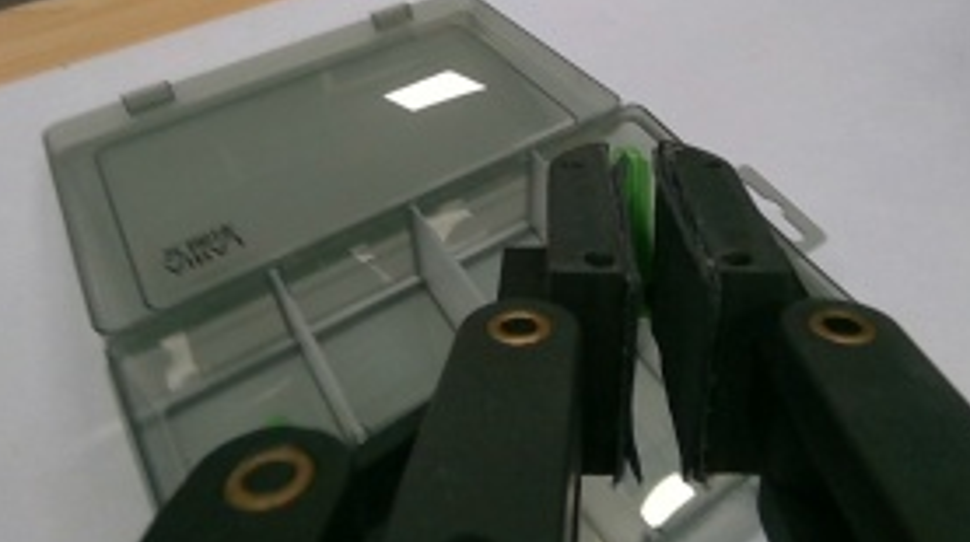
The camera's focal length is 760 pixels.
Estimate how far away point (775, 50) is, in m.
0.39
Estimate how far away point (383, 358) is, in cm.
26.0
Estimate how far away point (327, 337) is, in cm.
26.4
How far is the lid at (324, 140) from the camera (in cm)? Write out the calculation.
Actual span ≈ 20.3 cm
Endpoints: (71, 231), (556, 57)
Span in pixels = √((556 − 71)² + (231 − 57)²) = 515 px
Distance = focal length × actual span / span in pixels = 760 × 20.3 / 515 = 30.0 cm
